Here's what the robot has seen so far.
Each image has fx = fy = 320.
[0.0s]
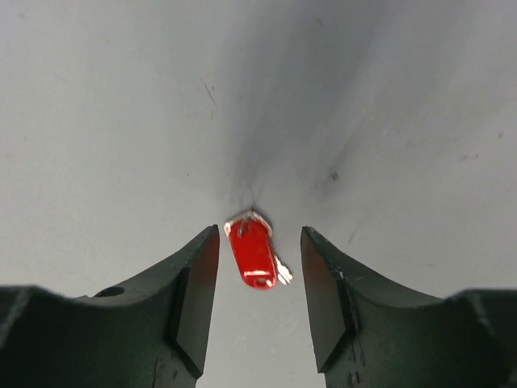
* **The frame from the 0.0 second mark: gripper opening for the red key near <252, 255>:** 23 millimeters
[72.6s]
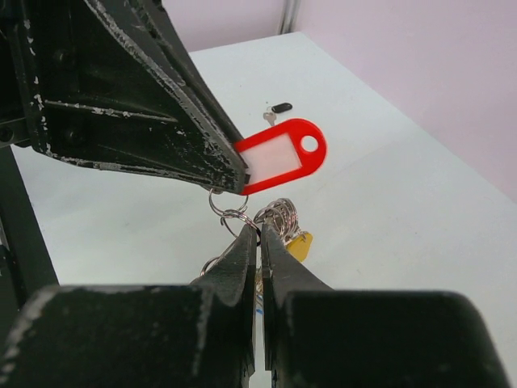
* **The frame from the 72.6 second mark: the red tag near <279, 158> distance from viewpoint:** 123 millimeters
